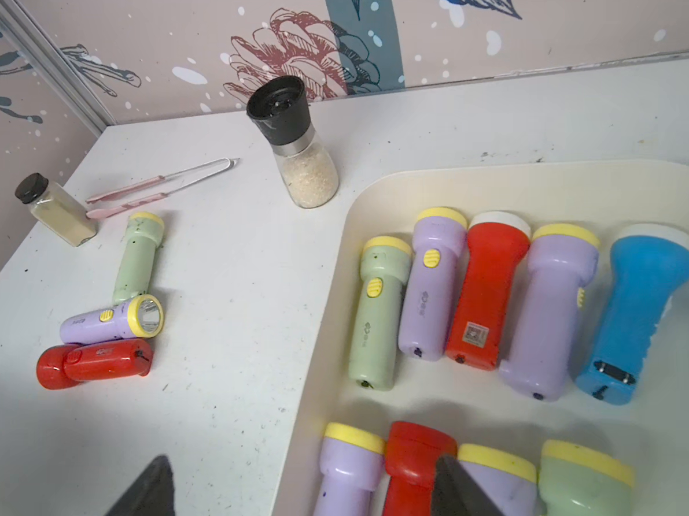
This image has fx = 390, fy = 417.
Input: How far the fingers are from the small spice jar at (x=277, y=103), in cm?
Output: 35.2 cm
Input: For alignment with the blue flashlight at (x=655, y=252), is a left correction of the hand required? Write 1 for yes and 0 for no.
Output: 0
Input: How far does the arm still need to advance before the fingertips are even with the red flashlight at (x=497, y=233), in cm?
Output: 22.6 cm
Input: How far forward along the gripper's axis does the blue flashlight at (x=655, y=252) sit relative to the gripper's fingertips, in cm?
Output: 17.4 cm
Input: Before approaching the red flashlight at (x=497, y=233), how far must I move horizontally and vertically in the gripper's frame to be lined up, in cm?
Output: Right: 15.4 cm and down: 4.0 cm
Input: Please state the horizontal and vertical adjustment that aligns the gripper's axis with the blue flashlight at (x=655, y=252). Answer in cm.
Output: Right: 23.5 cm and down: 2.9 cm
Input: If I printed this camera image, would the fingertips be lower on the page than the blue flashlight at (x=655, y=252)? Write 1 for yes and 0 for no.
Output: 1
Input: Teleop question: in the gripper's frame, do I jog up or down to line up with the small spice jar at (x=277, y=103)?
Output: Up
